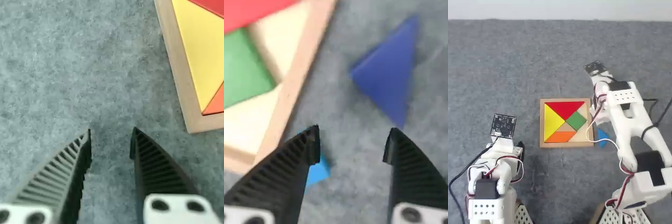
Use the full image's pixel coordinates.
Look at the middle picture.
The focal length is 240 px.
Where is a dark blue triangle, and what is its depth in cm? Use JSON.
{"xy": [388, 77], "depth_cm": 13.0}
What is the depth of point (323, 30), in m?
0.123
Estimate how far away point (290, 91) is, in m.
0.132
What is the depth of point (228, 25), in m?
0.120
